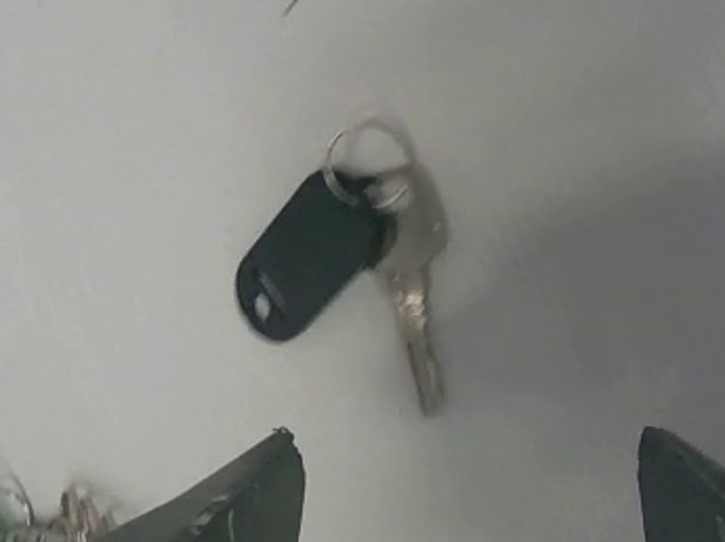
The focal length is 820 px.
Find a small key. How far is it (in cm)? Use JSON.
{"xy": [402, 194], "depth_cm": 16.4}
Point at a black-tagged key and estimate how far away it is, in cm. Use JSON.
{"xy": [322, 240], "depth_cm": 17.1}
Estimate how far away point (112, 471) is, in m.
0.230
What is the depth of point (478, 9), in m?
0.148
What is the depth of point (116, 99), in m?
0.192
